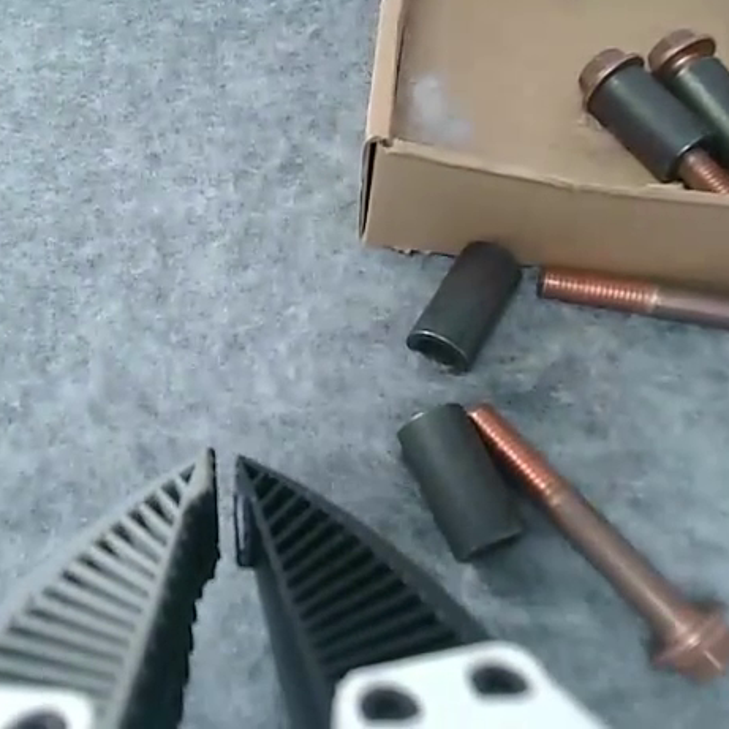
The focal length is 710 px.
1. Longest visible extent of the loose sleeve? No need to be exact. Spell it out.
Four centimetres
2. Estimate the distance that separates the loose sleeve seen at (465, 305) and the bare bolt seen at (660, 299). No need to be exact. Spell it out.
Five centimetres
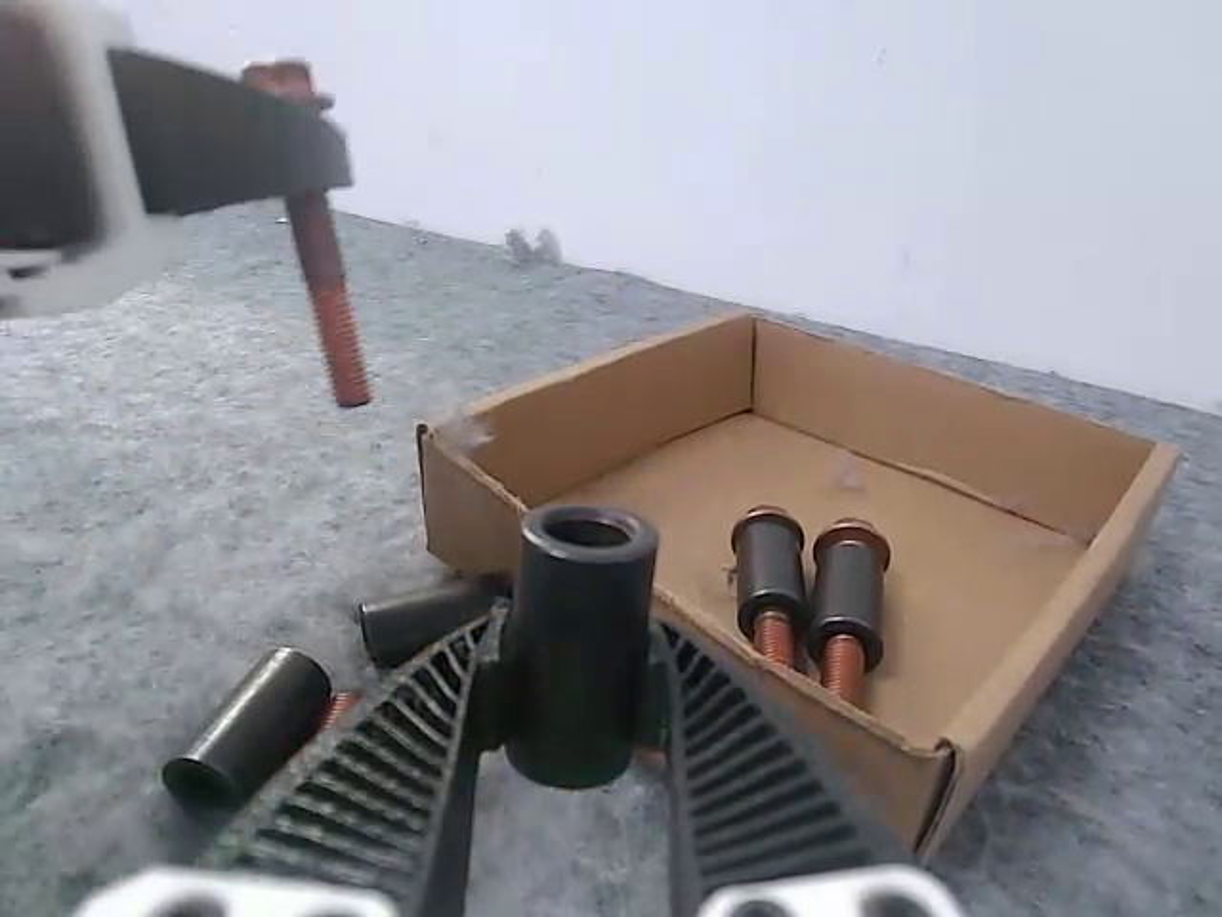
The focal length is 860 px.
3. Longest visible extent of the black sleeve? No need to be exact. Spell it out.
Four centimetres
